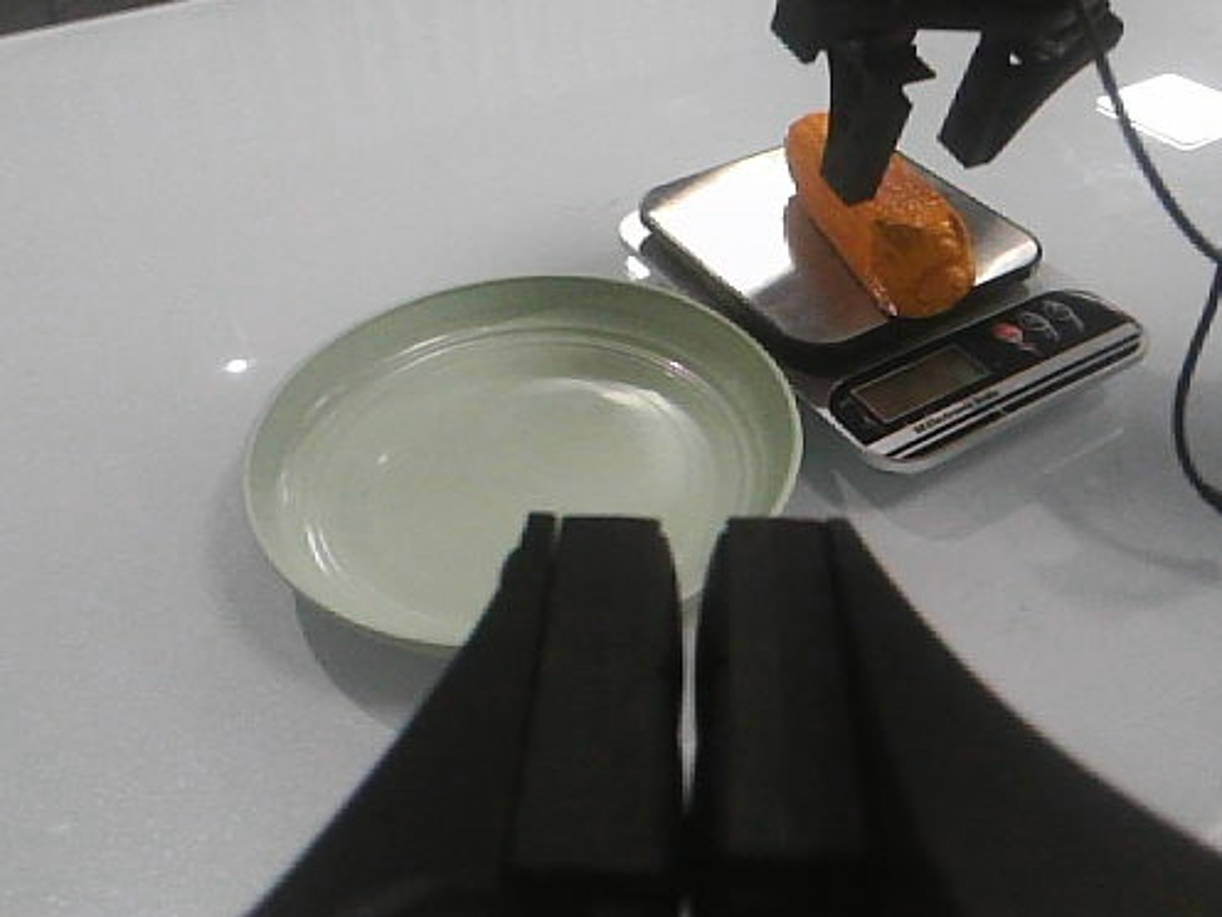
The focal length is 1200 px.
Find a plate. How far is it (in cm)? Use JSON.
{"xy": [484, 405], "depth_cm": 48.0}
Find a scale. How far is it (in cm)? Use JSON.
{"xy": [905, 388], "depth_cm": 46.5}
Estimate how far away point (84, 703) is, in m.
0.379
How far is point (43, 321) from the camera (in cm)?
54.3
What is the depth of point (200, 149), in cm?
67.2
